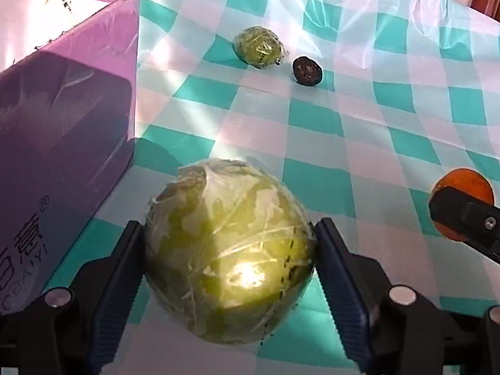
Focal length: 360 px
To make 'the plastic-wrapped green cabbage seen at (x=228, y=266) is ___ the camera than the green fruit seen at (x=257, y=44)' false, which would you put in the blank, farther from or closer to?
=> farther from
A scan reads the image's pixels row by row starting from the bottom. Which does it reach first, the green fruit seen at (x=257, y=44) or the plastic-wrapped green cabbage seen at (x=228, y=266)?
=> the plastic-wrapped green cabbage
